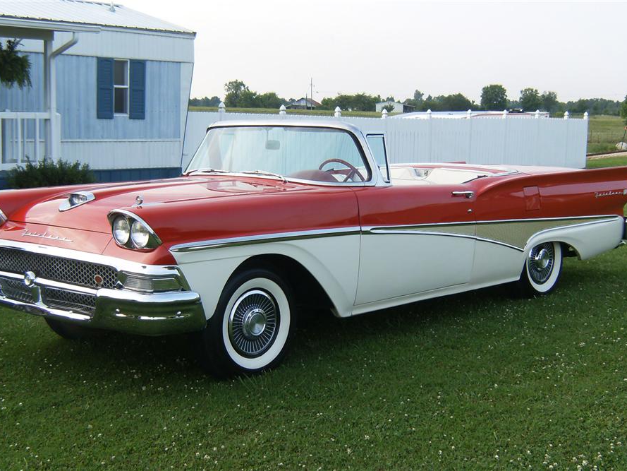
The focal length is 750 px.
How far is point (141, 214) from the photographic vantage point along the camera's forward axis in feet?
13.3

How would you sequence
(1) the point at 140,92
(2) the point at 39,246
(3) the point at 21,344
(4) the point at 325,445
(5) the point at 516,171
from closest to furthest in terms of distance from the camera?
(4) the point at 325,445 < (2) the point at 39,246 < (3) the point at 21,344 < (5) the point at 516,171 < (1) the point at 140,92

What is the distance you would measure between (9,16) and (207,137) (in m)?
6.43

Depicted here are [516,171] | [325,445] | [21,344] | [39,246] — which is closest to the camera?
[325,445]

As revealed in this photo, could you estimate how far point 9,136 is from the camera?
1233cm

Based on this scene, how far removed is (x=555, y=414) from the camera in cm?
413

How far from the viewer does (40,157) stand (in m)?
12.6

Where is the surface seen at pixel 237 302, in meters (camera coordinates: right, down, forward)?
(-0.46, 0.40, 4.46)

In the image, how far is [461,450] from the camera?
12.2 ft

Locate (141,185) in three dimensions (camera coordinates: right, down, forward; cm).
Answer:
(-121, -35, 522)

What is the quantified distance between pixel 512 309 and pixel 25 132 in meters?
9.03

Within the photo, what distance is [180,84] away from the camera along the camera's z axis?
1612 centimetres

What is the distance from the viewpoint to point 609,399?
4.34m

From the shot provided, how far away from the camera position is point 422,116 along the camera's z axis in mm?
24464

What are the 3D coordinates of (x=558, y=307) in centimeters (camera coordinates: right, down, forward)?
(208, 61, 641)

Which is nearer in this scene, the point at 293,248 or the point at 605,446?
the point at 605,446

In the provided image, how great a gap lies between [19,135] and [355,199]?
813 cm

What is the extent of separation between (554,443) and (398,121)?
16.7m

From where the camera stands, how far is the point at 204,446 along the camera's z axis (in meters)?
3.71

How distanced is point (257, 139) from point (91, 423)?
2568 mm

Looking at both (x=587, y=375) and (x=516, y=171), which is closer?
(x=587, y=375)

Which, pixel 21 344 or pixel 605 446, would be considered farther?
pixel 21 344

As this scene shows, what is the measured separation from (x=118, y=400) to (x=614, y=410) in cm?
279
